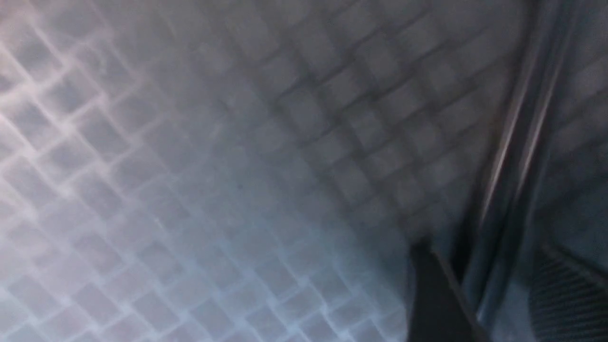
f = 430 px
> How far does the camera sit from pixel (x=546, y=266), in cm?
Close to 10.9 cm.
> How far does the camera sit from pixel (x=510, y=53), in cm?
Close to 9.7 cm.
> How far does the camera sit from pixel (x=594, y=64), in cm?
Close to 10.1 cm.
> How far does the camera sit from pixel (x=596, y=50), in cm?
Close to 10.0 cm.
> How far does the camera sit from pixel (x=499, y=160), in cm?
Close to 10.7 cm.
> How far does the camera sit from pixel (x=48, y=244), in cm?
Close to 10.2 cm.
